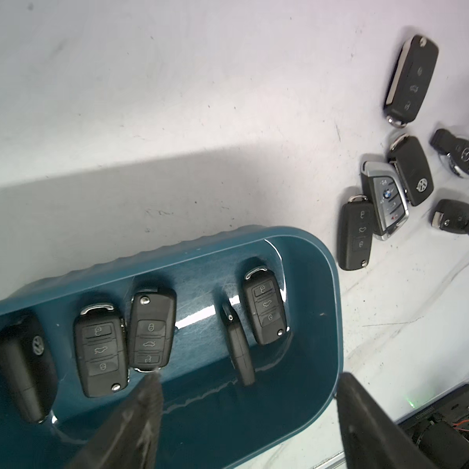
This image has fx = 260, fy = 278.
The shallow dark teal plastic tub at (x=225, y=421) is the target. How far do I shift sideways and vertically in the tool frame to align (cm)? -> It's 1.3 centimeters to the left and 13.8 centimeters down in the gripper's frame.
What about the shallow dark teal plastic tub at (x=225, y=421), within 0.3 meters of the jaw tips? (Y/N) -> Y.
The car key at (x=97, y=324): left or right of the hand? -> Left, no doubt.
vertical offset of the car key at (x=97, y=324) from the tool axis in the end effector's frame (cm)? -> The up/down offset of the car key at (x=97, y=324) from the tool axis, in gripper coordinates, is 4.7 centimeters down.
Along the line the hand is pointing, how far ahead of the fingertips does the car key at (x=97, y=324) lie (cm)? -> Roughly 7.5 centimeters ahead of the tips.
